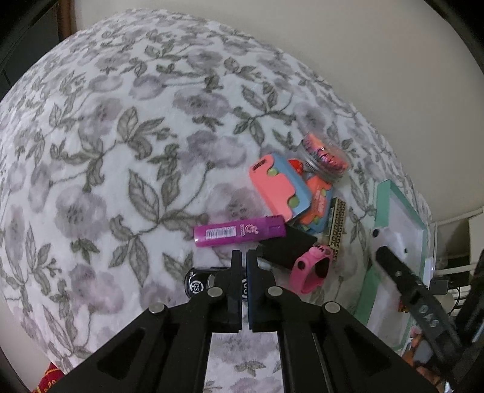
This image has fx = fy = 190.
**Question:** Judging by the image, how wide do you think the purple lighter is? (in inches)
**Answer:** 0.7 in

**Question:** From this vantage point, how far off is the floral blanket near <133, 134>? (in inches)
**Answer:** 6.6 in

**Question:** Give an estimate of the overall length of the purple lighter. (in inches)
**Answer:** 3.1 in

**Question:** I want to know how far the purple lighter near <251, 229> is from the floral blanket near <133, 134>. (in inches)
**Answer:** 6.4 in

